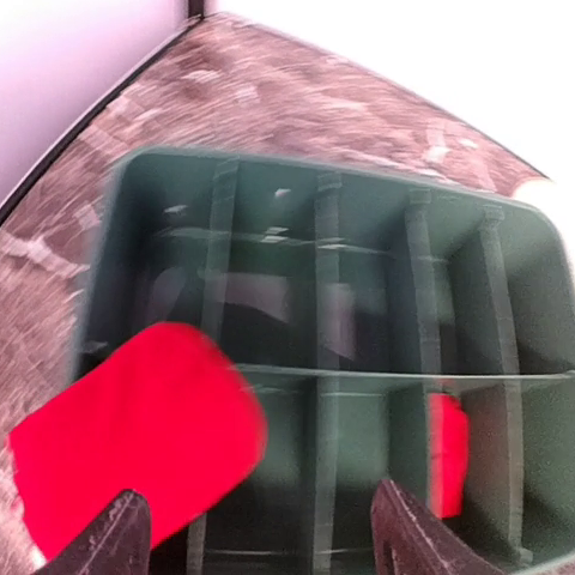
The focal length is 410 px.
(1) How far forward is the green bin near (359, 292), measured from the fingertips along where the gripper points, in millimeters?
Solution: 198 millimeters.
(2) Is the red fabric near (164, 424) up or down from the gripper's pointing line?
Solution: Down.
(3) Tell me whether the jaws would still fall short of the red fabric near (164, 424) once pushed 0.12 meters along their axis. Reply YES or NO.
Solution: NO.
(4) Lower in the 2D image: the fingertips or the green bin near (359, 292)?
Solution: The fingertips.
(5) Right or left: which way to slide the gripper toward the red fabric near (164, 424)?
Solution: Left.
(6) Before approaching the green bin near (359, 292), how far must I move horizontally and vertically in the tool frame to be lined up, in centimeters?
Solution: 7.4 centimeters to the right; 3.4 centimeters down.
